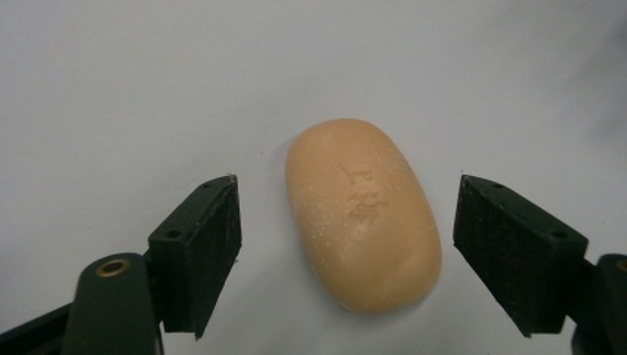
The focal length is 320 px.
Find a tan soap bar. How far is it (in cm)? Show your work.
Location: (358, 200)
Endpoints: (331, 120), (394, 308)
Span in the image = √((394 - 331)² + (308 - 120)²) = 198 px
Real span ≈ 8.9 cm
Depth = focal length × real span / span in the image = 320 × 8.9 / 198 = 14.4 cm
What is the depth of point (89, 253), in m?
0.149
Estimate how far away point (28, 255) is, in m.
0.149
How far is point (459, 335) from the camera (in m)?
0.132
